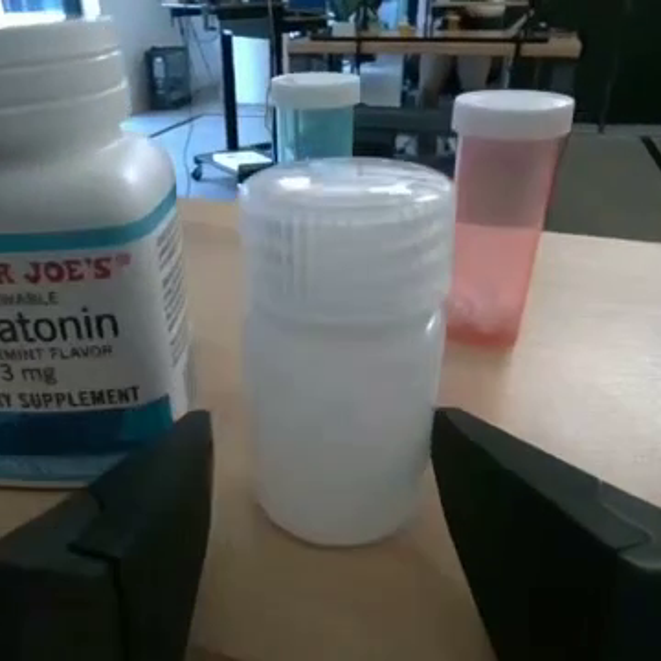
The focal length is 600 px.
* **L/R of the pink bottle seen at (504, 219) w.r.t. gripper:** Right.
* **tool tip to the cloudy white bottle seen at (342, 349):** 3.1 centimeters.
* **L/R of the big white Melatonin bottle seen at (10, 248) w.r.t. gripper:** Left.
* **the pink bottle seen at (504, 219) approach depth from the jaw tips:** 5.2 centimeters.
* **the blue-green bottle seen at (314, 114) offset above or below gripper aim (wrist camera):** Up by 5.4 centimeters.
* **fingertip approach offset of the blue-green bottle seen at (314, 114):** 8.7 centimeters.
